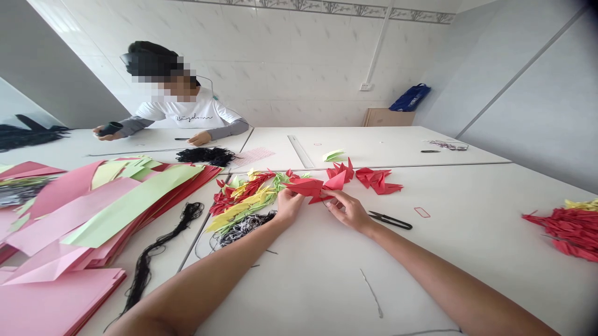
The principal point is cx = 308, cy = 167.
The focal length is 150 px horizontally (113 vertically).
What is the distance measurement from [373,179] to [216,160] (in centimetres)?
58.2

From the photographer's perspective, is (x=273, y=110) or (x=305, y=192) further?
(x=273, y=110)

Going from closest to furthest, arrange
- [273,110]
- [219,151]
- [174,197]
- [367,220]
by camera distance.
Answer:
[367,220], [174,197], [219,151], [273,110]

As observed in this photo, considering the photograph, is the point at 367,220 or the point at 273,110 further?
the point at 273,110

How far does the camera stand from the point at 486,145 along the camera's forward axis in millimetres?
1278

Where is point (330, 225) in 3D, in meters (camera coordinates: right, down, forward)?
(0.055, 0.192, 0.372)

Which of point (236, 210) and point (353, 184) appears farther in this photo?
point (353, 184)

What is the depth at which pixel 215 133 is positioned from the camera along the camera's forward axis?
2.508ft

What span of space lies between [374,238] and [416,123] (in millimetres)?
2177

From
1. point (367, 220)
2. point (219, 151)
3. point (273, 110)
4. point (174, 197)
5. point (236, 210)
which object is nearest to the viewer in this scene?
point (367, 220)

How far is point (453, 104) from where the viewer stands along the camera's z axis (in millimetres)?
1306

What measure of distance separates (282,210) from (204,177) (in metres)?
0.353

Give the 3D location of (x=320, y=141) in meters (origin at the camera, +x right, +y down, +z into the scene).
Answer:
(0.068, -0.194, 0.812)

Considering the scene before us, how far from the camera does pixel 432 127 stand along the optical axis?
1573 millimetres

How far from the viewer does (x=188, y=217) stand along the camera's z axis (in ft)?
1.223

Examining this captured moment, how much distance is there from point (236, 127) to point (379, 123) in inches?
70.02

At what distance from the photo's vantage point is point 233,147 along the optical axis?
0.712m

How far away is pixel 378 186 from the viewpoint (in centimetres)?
48.4

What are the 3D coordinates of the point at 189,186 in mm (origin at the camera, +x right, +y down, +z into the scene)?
(-380, 76, 470)

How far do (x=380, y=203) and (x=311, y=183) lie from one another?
0.791ft

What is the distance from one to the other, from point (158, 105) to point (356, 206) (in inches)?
47.54

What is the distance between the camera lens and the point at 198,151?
0.585 metres

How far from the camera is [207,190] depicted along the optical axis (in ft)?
1.505
